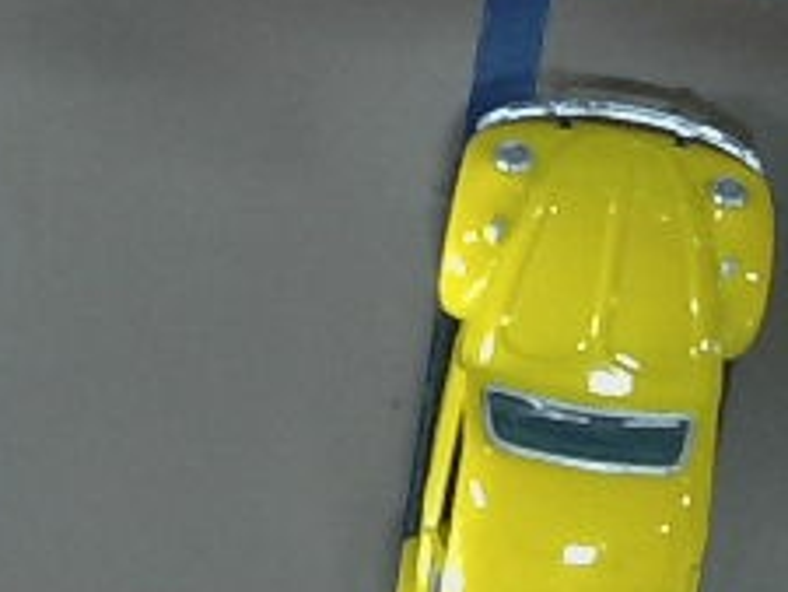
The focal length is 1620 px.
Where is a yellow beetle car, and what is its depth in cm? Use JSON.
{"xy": [604, 285], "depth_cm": 22.1}
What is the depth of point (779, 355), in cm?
25.6
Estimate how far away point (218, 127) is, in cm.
24.7
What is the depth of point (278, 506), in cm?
26.2
